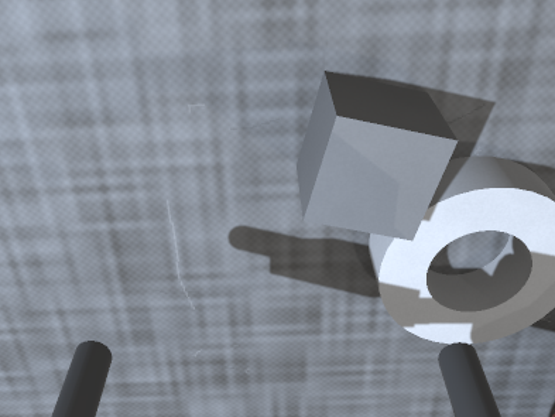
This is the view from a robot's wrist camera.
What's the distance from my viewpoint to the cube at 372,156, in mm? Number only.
153
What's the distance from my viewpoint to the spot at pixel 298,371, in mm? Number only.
239
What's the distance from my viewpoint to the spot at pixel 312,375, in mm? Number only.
241
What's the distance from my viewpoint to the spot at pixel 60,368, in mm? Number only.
235
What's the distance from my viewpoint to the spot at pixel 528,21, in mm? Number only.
168
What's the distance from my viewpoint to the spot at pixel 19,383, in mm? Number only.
239
